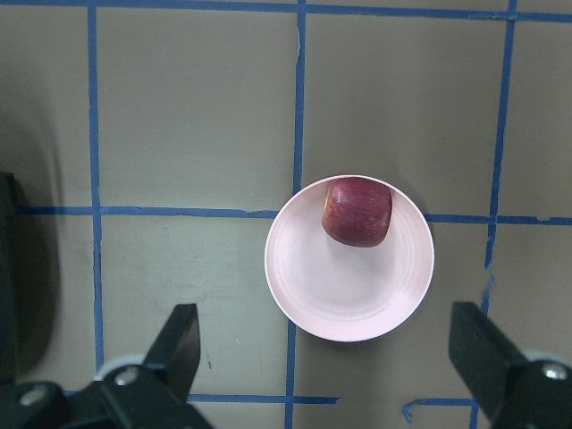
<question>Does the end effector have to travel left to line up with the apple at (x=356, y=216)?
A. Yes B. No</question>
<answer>B</answer>
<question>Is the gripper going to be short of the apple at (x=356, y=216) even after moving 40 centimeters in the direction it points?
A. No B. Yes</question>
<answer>A</answer>
